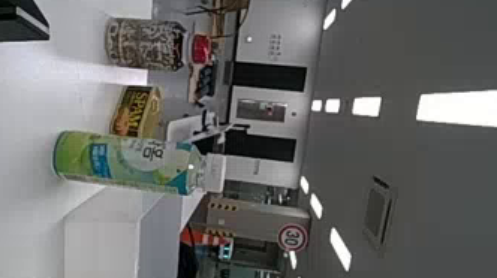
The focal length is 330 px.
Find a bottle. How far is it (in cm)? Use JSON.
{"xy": [147, 165], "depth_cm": 32.4}
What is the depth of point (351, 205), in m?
5.188
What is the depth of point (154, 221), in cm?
65.6
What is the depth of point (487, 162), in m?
2.421
